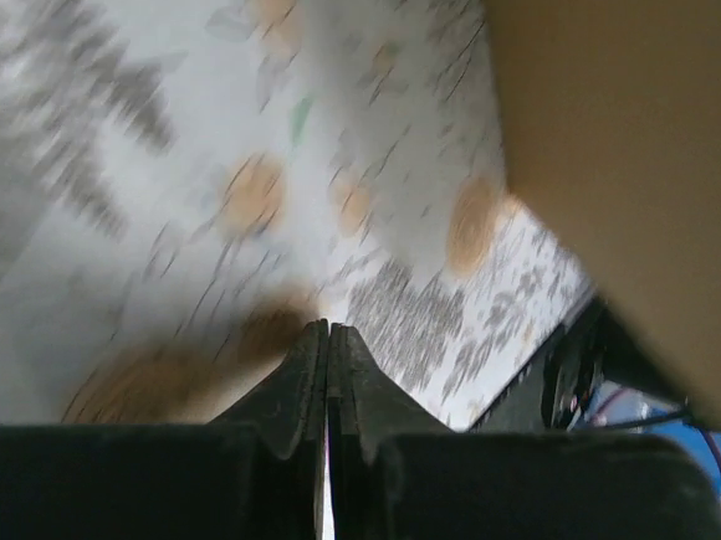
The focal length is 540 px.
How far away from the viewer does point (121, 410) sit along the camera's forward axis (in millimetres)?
109

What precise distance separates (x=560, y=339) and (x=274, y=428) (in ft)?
1.019

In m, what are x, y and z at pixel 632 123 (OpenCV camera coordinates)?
(0.070, -0.038, 0.140)

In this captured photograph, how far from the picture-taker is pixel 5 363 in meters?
0.089

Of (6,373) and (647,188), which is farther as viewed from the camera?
(647,188)

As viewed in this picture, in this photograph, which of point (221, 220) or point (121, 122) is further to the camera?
point (221, 220)

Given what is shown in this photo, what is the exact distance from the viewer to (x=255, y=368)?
138 mm

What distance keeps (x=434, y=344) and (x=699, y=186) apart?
113mm

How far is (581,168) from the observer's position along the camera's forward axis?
17.3cm

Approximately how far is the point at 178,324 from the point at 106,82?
0.051 metres

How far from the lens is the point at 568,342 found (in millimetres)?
354

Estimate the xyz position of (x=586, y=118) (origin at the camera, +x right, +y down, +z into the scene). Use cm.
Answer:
(6.6, -4.5, 15.9)

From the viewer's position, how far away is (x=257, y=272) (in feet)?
0.430

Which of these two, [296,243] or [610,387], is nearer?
[296,243]

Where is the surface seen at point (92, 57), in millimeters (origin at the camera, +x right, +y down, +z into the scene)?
(-46, -36, 89)

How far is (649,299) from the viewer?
16.8cm

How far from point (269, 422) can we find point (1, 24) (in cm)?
7.2

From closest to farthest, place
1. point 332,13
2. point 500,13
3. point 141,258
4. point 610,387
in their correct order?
point 141,258 → point 332,13 → point 500,13 → point 610,387

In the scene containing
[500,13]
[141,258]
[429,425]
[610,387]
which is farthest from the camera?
[610,387]

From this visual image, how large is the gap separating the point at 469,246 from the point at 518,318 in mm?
85

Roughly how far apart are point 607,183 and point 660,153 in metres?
0.028

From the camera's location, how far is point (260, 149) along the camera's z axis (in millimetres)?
122

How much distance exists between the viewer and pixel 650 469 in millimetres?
32
